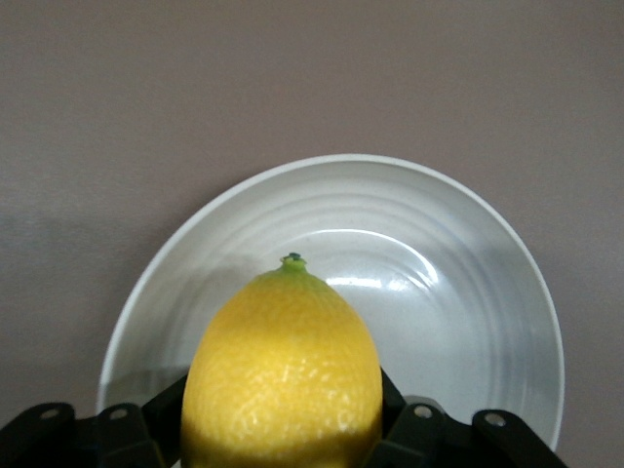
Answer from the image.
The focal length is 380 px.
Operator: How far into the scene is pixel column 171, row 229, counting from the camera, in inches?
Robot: Around 6.3 in
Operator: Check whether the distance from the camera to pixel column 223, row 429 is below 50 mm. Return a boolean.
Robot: False
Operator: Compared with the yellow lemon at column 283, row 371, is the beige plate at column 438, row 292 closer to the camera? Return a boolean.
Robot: False
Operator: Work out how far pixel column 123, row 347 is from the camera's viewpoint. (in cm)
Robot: Around 13.2 cm
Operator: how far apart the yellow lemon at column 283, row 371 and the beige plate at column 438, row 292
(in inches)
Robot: Around 4.3 in
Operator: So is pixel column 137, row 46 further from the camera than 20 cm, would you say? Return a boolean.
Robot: False
